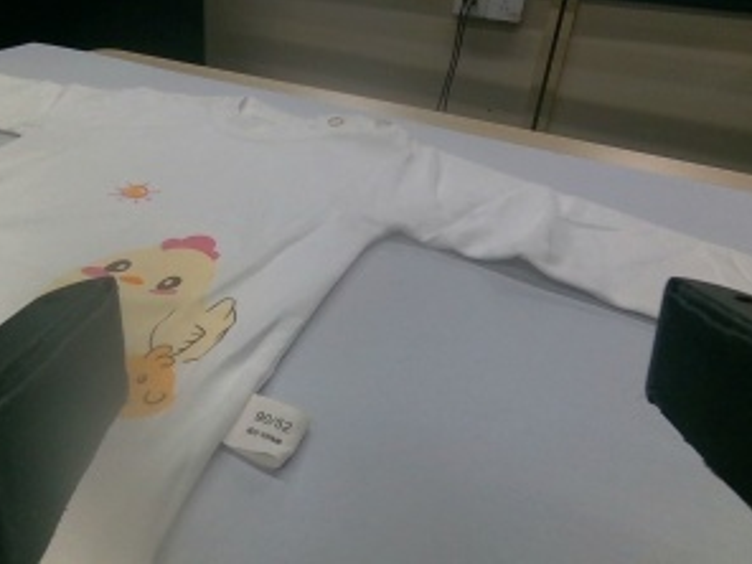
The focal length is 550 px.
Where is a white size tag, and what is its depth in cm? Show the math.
Position in the image: (265, 433)
Endpoints: (249, 461), (286, 404)
Size in the image = sqrt((286 - 249)**2 + (461 - 404)**2) = 68 px
Actual size ~ 2.3 cm
Distance = focal length * actual size / size in the image = 550 * 2.3 / 68 = 18.6 cm
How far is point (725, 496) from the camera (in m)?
0.172
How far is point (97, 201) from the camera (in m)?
0.315
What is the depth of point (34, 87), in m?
0.487
